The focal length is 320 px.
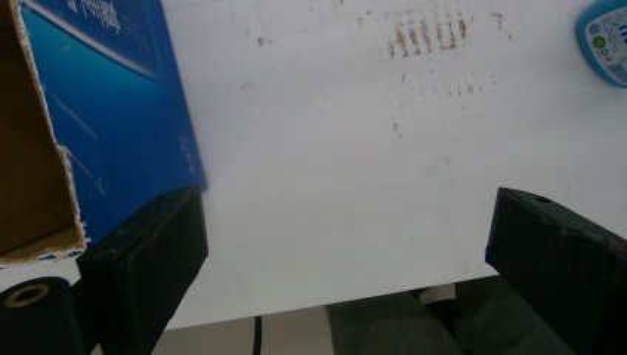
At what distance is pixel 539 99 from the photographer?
296 mm

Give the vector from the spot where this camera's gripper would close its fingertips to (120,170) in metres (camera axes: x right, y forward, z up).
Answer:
(-0.115, 0.060, 0.011)

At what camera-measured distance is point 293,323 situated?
1.035 meters

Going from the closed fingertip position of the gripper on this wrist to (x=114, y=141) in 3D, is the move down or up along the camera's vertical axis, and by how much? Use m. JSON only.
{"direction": "up", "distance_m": 0.027}

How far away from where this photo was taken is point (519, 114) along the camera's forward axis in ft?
0.976

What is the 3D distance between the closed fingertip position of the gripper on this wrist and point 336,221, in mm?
200

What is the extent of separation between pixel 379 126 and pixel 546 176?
0.170 metres

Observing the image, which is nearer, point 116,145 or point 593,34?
point 116,145

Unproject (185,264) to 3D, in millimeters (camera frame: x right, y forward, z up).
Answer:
(-35, 87, -23)

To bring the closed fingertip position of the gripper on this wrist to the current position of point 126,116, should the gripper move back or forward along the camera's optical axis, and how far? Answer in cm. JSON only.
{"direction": "forward", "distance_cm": 7.5}

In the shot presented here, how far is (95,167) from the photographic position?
0.153m

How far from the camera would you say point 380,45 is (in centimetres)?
28.7

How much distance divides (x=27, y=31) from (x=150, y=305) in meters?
0.132

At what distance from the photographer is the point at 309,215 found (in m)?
0.309

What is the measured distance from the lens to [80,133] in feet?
0.482

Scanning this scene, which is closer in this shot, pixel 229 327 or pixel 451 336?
pixel 451 336

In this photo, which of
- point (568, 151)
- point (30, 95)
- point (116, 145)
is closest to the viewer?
point (116, 145)

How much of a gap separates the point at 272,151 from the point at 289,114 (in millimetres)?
37

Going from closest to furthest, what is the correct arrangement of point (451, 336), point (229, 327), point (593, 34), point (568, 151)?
point (593, 34) → point (568, 151) → point (451, 336) → point (229, 327)

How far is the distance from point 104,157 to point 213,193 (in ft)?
0.480

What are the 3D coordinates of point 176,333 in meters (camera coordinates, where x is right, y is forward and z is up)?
(-0.453, 1.054, -0.514)

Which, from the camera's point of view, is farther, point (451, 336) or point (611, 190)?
point (451, 336)

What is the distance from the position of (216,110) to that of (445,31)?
0.219 metres

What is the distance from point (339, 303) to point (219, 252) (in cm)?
22.8

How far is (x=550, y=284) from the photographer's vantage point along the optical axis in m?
0.074

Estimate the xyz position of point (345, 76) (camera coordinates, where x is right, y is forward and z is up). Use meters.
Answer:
(0.028, 0.291, 0.092)

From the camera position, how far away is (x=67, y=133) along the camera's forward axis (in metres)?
0.139
